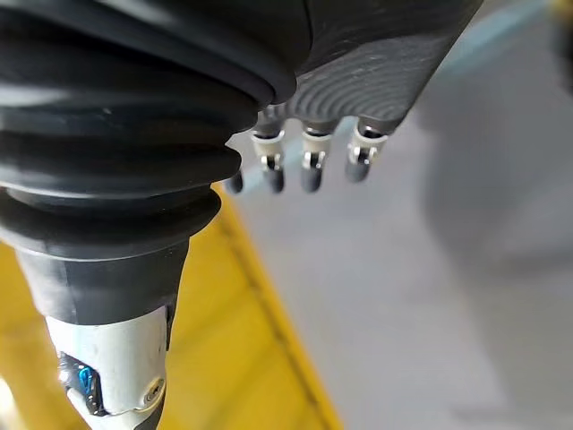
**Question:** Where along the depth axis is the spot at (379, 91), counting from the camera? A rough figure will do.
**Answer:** 89 millimetres

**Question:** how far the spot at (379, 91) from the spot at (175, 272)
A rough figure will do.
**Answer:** 87 millimetres

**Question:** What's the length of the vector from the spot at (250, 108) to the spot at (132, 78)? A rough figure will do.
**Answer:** 28 millimetres

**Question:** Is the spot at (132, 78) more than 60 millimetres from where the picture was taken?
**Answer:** no

